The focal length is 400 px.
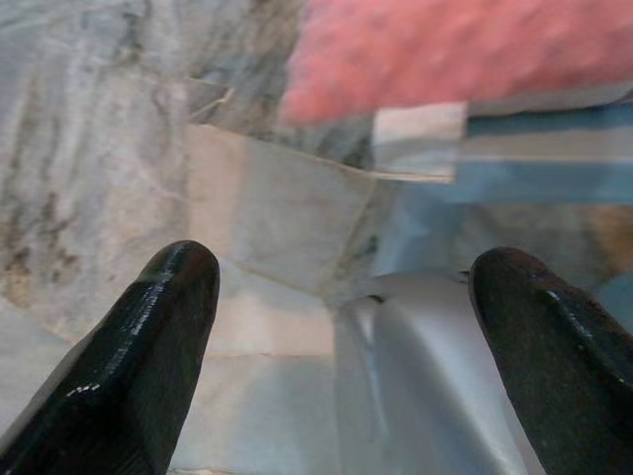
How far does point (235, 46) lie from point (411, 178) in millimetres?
689

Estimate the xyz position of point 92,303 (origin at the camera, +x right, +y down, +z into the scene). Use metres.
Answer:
(-0.313, 0.092, 0.549)

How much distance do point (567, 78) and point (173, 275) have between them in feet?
0.685

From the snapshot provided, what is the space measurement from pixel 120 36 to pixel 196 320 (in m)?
0.966

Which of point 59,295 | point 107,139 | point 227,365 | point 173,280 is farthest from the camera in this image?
point 107,139

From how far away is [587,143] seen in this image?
22.4cm

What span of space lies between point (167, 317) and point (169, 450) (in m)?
0.025

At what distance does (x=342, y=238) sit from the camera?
21.59 inches

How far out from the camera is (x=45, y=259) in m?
0.591

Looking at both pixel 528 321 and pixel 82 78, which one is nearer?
pixel 528 321

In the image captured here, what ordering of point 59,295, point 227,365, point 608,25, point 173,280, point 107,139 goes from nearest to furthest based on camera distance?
1. point 173,280
2. point 608,25
3. point 227,365
4. point 59,295
5. point 107,139

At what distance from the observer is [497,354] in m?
0.089

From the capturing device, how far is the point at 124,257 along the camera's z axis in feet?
1.893

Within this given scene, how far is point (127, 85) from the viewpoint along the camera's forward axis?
2.496 ft

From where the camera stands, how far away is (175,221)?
1.952 ft

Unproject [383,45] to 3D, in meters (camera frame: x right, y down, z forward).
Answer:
(0.033, -0.099, 0.205)

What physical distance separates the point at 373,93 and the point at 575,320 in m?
0.170

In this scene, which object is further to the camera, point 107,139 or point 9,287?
point 107,139

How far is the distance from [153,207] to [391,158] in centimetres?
48.8

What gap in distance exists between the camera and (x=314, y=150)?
2.058 ft

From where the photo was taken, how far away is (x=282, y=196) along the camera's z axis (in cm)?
59.3

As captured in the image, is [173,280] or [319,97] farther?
[319,97]

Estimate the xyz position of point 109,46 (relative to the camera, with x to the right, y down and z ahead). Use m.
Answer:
(-0.439, -0.400, 0.831)
